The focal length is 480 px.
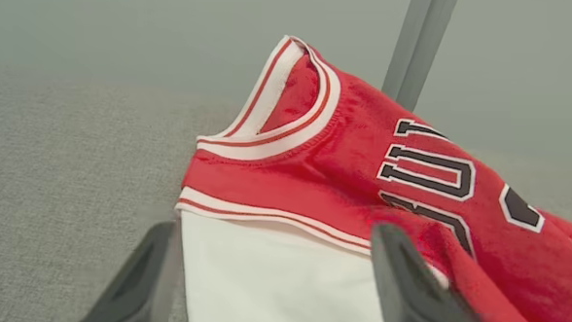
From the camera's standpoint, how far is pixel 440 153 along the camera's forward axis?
0.296m

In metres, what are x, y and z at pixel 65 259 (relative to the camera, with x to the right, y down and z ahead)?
(-0.112, 0.050, 0.233)

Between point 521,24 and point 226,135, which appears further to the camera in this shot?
point 521,24

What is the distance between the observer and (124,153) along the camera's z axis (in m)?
0.331

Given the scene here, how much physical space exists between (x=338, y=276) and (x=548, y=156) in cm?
80.7

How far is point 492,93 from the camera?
84.1 centimetres

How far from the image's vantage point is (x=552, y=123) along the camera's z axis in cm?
86.8

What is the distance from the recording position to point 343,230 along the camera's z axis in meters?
0.279

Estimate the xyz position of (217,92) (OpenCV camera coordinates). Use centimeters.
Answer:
(-11.4, -11.3, 80.3)

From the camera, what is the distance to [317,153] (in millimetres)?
342

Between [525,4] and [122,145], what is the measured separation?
0.691m

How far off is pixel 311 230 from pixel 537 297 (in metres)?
0.121

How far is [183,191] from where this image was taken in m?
0.283

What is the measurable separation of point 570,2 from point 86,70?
768mm

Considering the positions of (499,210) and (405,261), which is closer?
(405,261)

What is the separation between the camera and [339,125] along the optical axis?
35.4 centimetres

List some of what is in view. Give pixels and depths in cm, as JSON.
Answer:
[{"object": "garment", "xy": [467, 246], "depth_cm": 26.7}, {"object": "white sleeve", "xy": [270, 315], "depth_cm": 22.4}]

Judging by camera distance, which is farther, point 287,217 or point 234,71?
point 234,71
